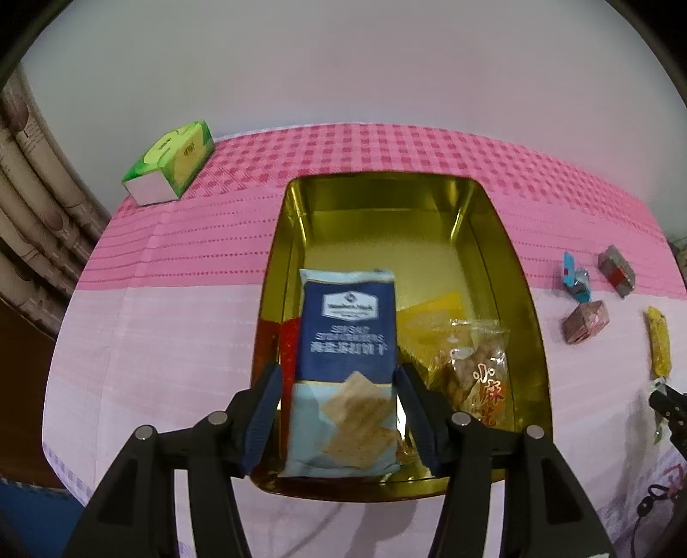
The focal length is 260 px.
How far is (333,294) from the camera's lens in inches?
4.85

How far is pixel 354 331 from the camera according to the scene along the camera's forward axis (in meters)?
0.12

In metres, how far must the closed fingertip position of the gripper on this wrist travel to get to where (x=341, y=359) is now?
0.02

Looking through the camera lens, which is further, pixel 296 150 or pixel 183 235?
pixel 296 150

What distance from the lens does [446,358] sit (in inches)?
5.65

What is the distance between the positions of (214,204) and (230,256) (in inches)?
3.81

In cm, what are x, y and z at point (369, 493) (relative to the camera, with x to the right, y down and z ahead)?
(1.6, 10.3, 10.9)

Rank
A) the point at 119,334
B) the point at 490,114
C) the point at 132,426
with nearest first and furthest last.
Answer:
the point at 132,426 < the point at 119,334 < the point at 490,114

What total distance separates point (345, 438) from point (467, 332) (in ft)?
0.32

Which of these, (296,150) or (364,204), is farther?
(296,150)

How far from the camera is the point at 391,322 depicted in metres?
0.12

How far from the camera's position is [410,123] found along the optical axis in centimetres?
34.3

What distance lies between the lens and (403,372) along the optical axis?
0.10 meters

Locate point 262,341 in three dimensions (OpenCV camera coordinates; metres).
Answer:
(-0.045, 0.027, 0.150)

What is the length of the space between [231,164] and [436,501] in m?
0.44

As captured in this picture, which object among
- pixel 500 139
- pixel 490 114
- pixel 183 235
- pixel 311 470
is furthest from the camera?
pixel 500 139

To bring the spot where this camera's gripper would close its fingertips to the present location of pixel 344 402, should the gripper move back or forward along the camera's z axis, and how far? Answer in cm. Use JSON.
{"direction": "back", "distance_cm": 2.8}

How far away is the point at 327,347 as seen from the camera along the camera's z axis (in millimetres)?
112

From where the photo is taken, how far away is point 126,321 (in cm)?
21.4

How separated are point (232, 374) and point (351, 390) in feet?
0.40

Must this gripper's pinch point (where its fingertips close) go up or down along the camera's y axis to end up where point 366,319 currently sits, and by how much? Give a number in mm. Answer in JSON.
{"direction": "up", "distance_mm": 24}

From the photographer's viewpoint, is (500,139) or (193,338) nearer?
(193,338)

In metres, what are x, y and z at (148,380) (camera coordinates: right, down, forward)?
(-0.172, 0.076, 0.184)

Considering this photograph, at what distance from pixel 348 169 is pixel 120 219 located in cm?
36.4

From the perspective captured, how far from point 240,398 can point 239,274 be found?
164 millimetres

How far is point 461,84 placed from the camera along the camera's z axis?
0.867ft

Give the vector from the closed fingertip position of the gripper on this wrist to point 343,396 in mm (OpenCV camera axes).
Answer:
(2, 7, -27)
